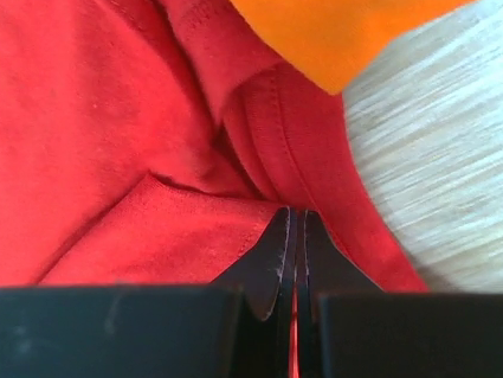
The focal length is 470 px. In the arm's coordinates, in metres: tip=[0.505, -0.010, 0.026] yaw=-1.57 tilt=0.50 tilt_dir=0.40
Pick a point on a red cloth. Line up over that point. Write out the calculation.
Red cloth: at (118, 135)
Going straight down, the gripper lands at: (300, 213)
Error right in the picture ≈ -0.057 m
Error up in the picture ≈ 0.026 m
Picture right, in the arm's axes = (cos(yaw), sin(yaw)) = (cos(-1.57), sin(-1.57)) = (0.001, -1.000)
Picture up, in the arm's axes = (-sin(yaw), cos(yaw)) = (1.000, 0.001)
Move = error right × picture right + error up × picture up = -0.057 × (0.001, -1.000) + 0.026 × (1.000, 0.001) = (0.026, 0.057) m
New position = tip + move = (0.505, -0.010) + (0.026, 0.057) = (0.531, 0.047) m
Distance to move = √(0.026² + 0.057²) = 0.063 m
Lined up to begin with (within 0.02 m)? 0.063 ≥ 0.02, so no
